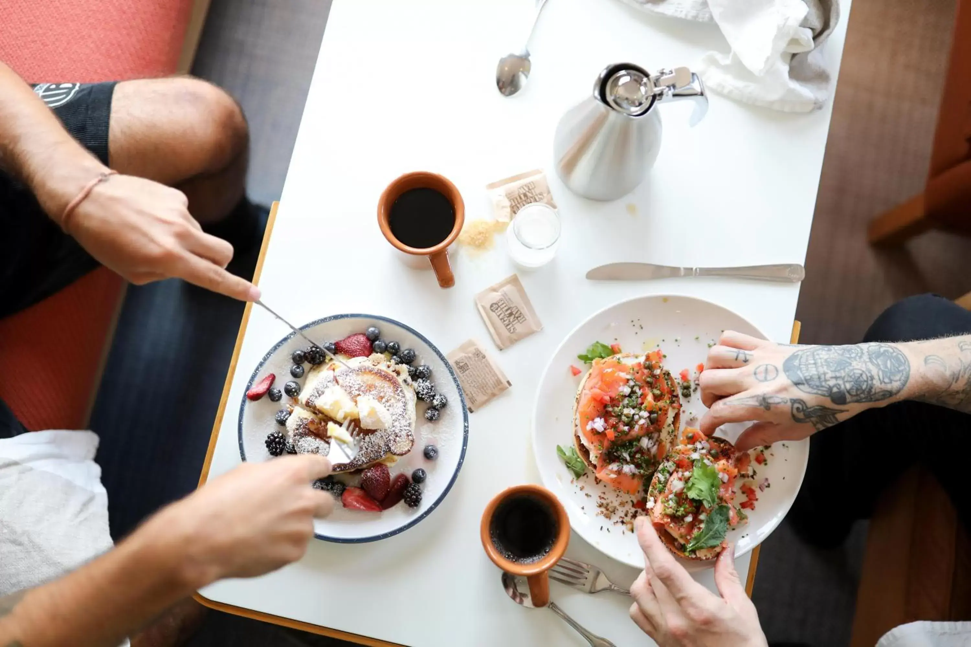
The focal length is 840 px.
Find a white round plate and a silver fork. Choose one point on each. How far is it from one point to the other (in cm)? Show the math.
White round plate: pixel (682, 351), depth ~ 87.7 cm
Silver fork: pixel (583, 577), depth ~ 83.7 cm
Gap in the image plane ~ 24.8 cm
Depth gap = 87.7 - 83.7 = 4.0 cm
Total distance = sqrt(gap in the image plane**2 + depth gap**2) = sqrt(24.8**2 + 4.0**2) = 25.1 cm
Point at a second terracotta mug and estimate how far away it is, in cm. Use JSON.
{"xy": [526, 535], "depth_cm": 82.0}
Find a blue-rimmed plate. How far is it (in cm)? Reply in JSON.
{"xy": [423, 431], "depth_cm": 85.2}
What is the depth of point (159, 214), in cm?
78.6
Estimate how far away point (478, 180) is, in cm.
90.1
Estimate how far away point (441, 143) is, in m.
0.906
